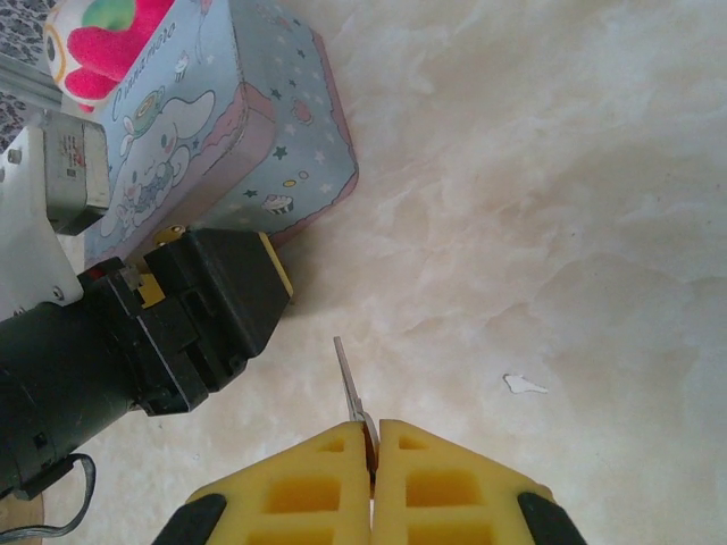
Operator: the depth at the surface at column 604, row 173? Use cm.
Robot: The depth is 15.9 cm.
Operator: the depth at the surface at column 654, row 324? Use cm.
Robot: The depth is 14.2 cm.
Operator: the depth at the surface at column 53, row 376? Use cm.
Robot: The depth is 15.0 cm.
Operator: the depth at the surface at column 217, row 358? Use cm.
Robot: The depth is 18.4 cm.
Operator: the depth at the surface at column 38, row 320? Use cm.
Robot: The depth is 15.8 cm.
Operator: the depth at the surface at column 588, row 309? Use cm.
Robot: The depth is 15.6 cm.
